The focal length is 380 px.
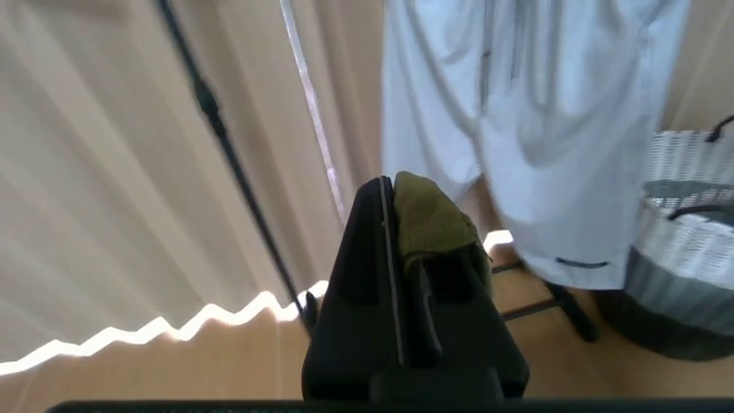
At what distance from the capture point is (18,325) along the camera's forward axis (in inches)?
46.31

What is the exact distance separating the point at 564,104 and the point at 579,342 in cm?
72.7

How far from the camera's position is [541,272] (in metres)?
0.963

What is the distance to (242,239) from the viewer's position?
112.5 centimetres

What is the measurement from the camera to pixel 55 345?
1281mm

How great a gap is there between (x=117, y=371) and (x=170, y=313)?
0.286m

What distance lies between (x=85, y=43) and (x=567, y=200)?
96.3cm

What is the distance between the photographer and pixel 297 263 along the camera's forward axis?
1.260 metres

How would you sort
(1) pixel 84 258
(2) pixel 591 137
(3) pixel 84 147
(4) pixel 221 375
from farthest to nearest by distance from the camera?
(4) pixel 221 375
(1) pixel 84 258
(3) pixel 84 147
(2) pixel 591 137

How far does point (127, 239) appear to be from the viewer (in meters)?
1.038

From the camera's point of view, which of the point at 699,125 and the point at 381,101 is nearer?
the point at 381,101

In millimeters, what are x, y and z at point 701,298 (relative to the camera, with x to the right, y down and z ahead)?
(715, 195, 799)

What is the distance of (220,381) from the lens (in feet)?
3.919

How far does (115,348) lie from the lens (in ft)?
4.393

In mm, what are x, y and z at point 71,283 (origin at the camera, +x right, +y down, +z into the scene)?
(-845, 221, 1085)

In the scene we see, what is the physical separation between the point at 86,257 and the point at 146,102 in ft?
1.664

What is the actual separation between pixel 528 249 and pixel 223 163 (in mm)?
764

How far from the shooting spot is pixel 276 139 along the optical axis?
926 mm

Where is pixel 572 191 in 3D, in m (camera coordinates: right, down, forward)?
(0.415, -0.033, 0.751)

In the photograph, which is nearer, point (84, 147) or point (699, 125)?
point (84, 147)

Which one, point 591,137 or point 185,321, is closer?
point 591,137

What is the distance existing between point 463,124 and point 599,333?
28.68 inches

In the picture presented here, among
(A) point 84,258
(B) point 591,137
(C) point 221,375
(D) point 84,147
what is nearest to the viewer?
(B) point 591,137
